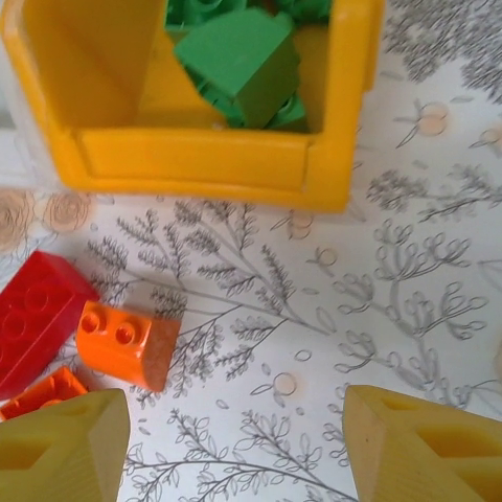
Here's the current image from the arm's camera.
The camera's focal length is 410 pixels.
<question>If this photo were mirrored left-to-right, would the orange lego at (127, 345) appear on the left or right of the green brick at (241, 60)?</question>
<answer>right</answer>
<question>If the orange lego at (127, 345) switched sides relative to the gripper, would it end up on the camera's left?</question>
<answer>no</answer>
